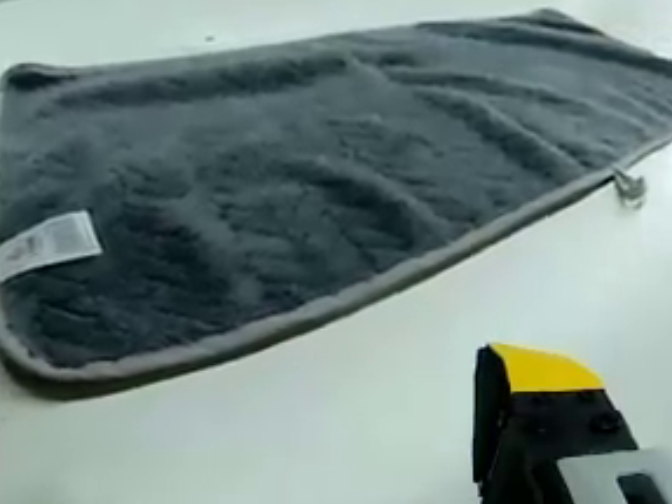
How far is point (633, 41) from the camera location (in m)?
0.588

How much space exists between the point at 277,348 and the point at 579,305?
0.138m

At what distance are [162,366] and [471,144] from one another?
232 mm

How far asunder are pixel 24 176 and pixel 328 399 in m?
0.218

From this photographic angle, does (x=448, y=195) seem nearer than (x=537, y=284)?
No

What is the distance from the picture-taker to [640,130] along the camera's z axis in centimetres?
34.3

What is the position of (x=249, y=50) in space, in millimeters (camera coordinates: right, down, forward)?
(-81, -195, 449)

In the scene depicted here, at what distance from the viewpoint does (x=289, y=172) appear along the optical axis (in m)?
0.274

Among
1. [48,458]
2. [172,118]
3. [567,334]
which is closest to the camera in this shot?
[48,458]

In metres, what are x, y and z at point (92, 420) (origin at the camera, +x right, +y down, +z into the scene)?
(-0.081, 0.064, 0.155)

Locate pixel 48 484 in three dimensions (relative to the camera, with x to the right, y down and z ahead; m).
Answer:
(-0.087, 0.083, 0.133)

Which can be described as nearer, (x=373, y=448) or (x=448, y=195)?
(x=373, y=448)

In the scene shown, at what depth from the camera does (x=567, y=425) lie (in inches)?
3.39

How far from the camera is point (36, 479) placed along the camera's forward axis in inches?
5.23

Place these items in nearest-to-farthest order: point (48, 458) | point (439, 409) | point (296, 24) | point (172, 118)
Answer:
1. point (48, 458)
2. point (439, 409)
3. point (172, 118)
4. point (296, 24)

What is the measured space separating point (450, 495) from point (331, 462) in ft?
0.137

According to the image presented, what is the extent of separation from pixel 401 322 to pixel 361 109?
184 millimetres

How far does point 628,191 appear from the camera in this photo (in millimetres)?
285

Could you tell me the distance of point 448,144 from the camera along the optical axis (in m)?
0.308

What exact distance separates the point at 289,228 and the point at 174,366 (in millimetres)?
89

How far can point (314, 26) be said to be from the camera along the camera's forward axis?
534 mm

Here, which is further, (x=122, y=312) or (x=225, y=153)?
(x=225, y=153)

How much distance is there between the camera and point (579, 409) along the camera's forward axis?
9.0 centimetres
